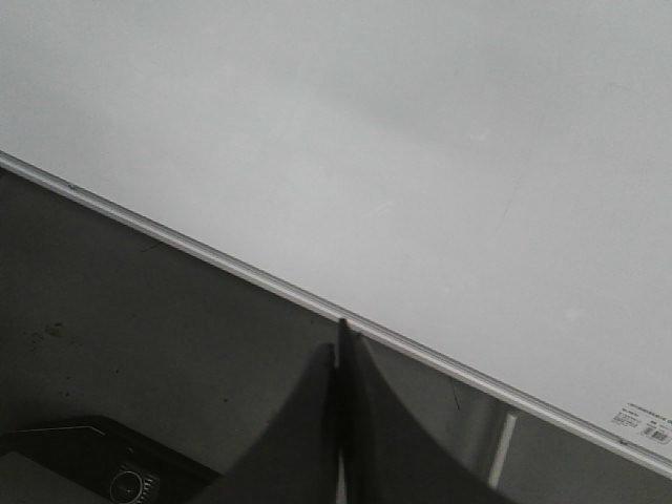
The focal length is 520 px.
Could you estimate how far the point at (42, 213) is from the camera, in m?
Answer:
About 1.189 metres.
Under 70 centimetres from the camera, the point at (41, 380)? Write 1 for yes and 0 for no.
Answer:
0
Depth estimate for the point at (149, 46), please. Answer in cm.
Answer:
About 38.2 centimetres.
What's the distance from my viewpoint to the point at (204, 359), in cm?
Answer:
About 109.7 centimetres.
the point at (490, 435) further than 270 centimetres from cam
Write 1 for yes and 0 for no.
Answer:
0
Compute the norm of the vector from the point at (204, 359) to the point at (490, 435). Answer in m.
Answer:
About 0.621 metres.
